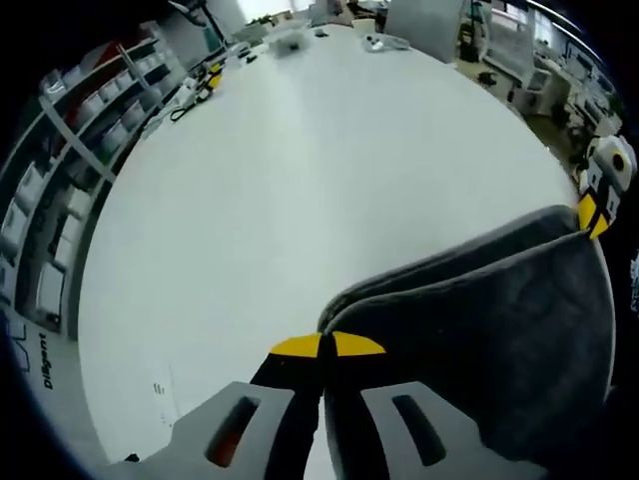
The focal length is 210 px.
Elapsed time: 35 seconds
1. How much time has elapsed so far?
35 seconds
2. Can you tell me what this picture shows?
A wide-angle view shows a gripper with yellow tips holding a dark folded cloth over a white table, with shelves and a cluttered room around it.
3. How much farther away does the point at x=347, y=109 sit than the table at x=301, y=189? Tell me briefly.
About 0.048 m further away.
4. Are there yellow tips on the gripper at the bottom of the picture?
Yes, the gripper's fingers have yellow tips.
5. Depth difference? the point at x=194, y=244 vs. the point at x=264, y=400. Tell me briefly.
by 0.172 m
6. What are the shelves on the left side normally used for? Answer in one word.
Storage
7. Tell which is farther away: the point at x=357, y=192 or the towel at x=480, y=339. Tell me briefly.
The point at x=357, y=192 is the farther one.
